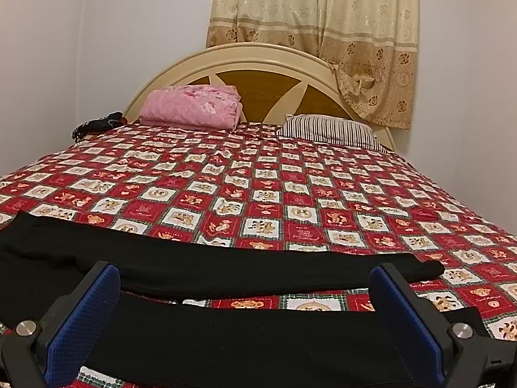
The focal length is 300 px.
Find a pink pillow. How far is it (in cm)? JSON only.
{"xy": [200, 105], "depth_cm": 167.3}
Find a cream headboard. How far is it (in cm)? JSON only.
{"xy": [279, 81], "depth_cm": 192.4}
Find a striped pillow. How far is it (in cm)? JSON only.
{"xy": [328, 129], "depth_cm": 168.0}
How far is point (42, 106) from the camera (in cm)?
176.4
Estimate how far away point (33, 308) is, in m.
0.319
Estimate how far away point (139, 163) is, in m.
1.050
